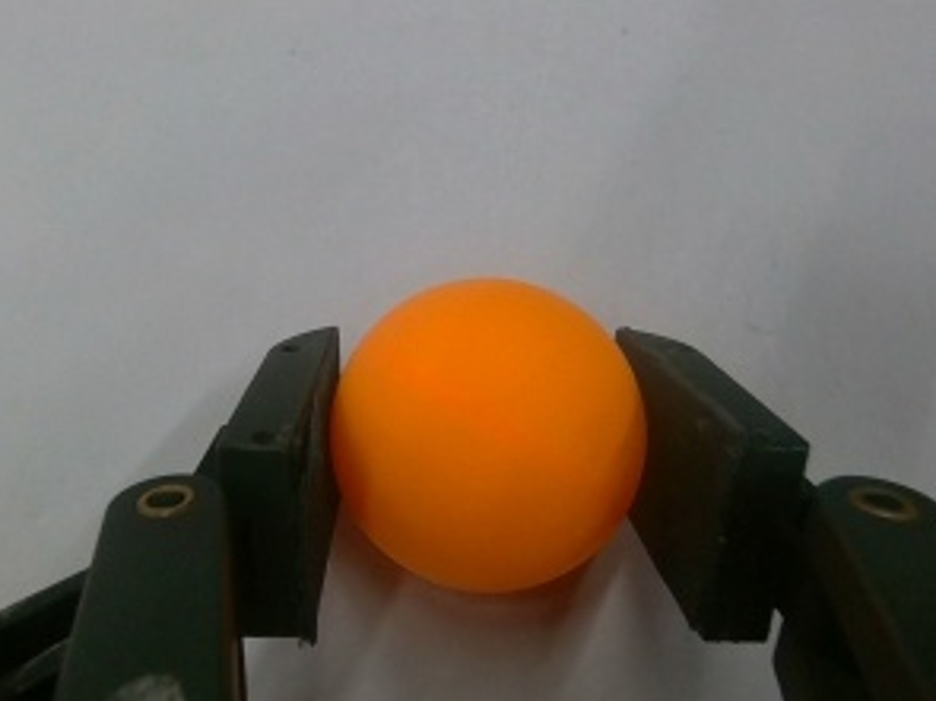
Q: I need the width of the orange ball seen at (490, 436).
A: 33 mm
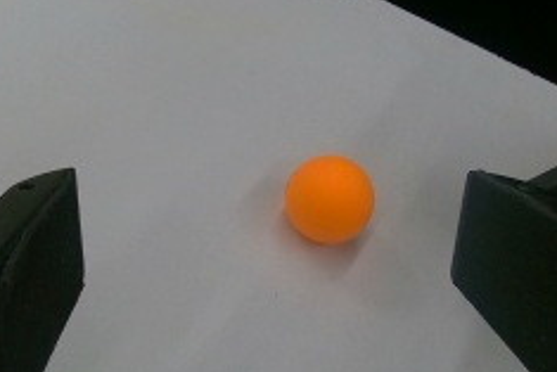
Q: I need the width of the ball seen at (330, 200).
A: 39 mm
